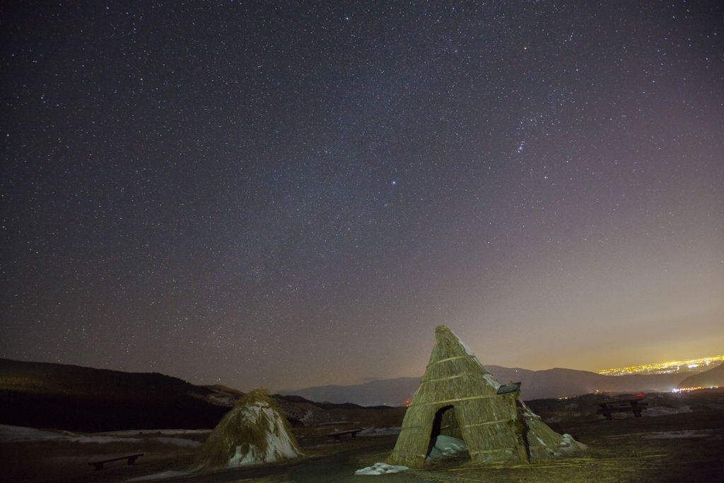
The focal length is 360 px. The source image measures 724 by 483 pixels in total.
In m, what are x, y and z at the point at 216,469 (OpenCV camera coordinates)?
(-5.98, 9.36, 14.95)

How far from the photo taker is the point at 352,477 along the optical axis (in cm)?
934

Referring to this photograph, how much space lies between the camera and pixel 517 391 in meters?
9.05

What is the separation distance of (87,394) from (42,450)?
27724 millimetres

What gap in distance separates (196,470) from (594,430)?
54.4 ft

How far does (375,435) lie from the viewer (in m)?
28.3

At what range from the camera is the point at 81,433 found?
95.8 ft

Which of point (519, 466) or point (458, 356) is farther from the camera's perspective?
point (458, 356)

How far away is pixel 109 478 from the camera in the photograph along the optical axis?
48.1ft

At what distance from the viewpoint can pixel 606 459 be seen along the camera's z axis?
8.07 m

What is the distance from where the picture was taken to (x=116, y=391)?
2003 inches

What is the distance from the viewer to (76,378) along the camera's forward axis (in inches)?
2052

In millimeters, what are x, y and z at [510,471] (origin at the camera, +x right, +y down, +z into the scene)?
(3211, 4974, 7871)

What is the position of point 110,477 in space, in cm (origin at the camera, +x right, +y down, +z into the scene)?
(-1029, 965, 1487)

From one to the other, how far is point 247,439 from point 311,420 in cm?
3769

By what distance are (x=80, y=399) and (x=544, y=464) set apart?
53080 millimetres

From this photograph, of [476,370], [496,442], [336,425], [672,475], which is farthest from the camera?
[336,425]

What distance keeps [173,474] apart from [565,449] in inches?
568

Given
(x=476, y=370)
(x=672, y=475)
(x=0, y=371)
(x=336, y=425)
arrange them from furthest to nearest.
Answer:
(x=0, y=371) → (x=336, y=425) → (x=476, y=370) → (x=672, y=475)

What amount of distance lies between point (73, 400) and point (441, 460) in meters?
48.2

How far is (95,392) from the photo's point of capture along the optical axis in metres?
48.7

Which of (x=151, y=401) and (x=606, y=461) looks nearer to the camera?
(x=606, y=461)

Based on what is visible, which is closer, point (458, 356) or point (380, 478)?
point (380, 478)
